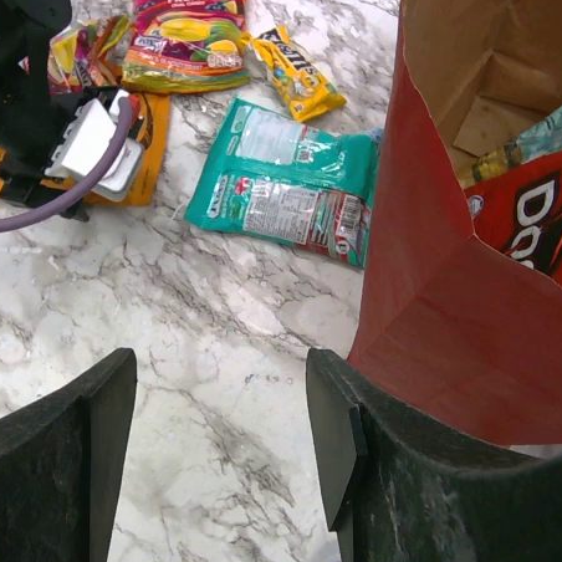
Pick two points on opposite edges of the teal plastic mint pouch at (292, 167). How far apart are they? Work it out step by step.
Actual size ≈ 10.9 cm
Edge pixels: (274, 241), (303, 125)
Size in the image = sqrt((303 - 274)^2 + (241 - 125)^2) = 120 px
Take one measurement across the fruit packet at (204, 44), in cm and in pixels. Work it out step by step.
Actual size ≈ 12.0 cm
Edge pixels: (131, 44), (246, 44)
Size in the image = 246 - 131 = 115 px
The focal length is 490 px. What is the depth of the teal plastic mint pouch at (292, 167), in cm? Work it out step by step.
Distance from the camera = focal length * actual size / size in the image = 490 * 10.9 / 120 = 44.5 cm
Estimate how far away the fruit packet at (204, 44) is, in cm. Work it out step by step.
Distance from the camera = focal length * actual size / size in the image = 490 * 12.0 / 115 = 51.1 cm
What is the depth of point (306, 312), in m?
0.44
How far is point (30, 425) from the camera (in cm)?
8.6
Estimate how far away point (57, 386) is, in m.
0.45
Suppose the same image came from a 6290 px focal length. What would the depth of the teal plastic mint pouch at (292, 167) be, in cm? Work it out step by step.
Distance from the camera = focal length * actual size / size in the image = 6290 * 10.9 / 120 = 571.3 cm
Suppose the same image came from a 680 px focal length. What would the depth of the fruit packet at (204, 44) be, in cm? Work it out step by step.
Distance from the camera = focal length * actual size / size in the image = 680 * 12.0 / 115 = 71.0 cm
